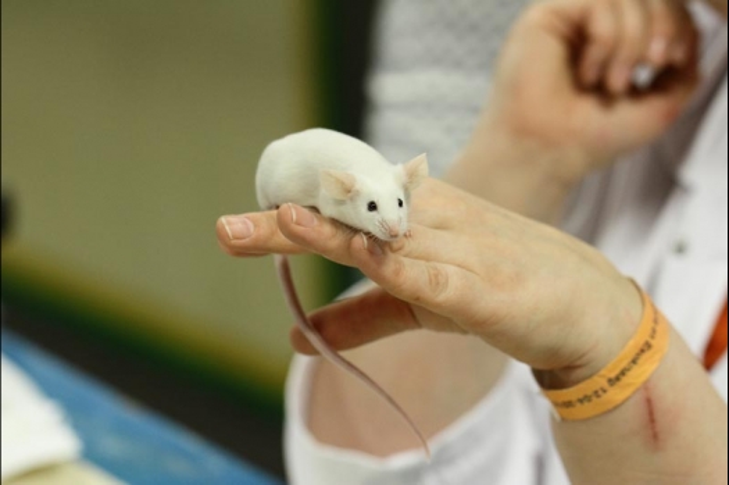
[request] Tell me how far into the scene the orange wristband at (618, 371) sits, measured from the camera. I need it in centimetres. Use a full sentence.
[reply] The camera is separated from the orange wristband at (618, 371) by 57.8 centimetres.
[request] Set the gripper width for the orange wristband at (618, 371): how wide is it in centimetres? Use a full sentence.
[reply] Side to side, the width of the orange wristband at (618, 371) is about 1.6 centimetres.
[request] Please tell me the depth of the white mouse at (342, 200) as seen from the camera. I need it in centimetres. Use a full sentence.
[reply] The image puts the white mouse at (342, 200) at a depth of 49.6 centimetres.
[request] distance the orange wristband at (618, 371) and the white mouse at (342, 200)
I need it in centimetres. Use a full sentence.
[reply] From the orange wristband at (618, 371) to the white mouse at (342, 200) it is 15.8 centimetres.
